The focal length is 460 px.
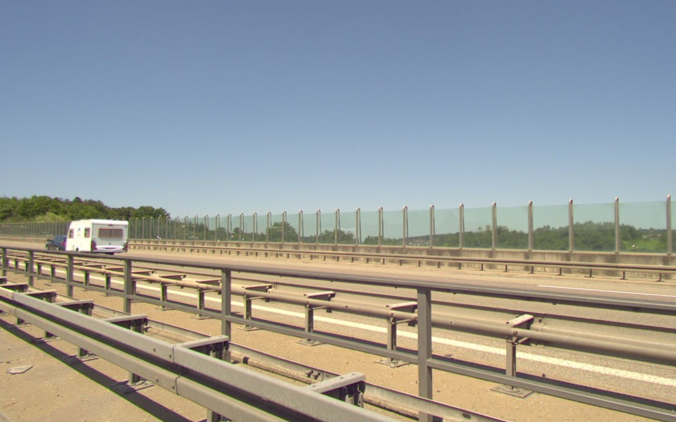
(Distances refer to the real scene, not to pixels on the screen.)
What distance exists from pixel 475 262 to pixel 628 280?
708cm

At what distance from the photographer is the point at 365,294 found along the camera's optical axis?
41.9ft

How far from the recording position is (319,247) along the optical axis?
1328 inches

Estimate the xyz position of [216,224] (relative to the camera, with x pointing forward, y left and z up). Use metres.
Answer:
(43.78, 11.36, -1.25)

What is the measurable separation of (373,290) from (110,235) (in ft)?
69.2

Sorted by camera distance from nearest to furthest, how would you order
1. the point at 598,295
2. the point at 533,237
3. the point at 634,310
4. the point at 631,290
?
the point at 634,310 → the point at 598,295 → the point at 631,290 → the point at 533,237

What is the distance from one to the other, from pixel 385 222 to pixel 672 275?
16018 mm

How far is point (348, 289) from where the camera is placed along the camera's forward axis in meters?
14.1

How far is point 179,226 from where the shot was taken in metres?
49.6

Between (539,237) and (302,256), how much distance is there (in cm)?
1674

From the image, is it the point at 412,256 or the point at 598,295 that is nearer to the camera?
the point at 598,295

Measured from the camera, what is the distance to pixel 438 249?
87.7 ft

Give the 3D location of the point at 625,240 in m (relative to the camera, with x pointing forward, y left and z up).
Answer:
(20.00, -12.95, -1.29)

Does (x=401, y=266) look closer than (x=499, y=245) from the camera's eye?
No

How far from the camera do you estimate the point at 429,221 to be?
1068 inches

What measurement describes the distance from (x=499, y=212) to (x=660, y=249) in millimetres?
7609

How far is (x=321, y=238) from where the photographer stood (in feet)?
111

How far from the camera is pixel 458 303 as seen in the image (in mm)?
10996

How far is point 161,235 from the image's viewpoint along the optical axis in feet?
171

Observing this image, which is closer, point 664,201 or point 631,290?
point 631,290

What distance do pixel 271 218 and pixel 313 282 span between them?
74.2 feet

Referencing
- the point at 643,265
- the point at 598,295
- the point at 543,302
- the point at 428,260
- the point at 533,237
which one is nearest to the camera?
the point at 543,302

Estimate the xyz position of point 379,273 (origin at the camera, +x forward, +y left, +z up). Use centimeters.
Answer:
(2257, -206, -302)
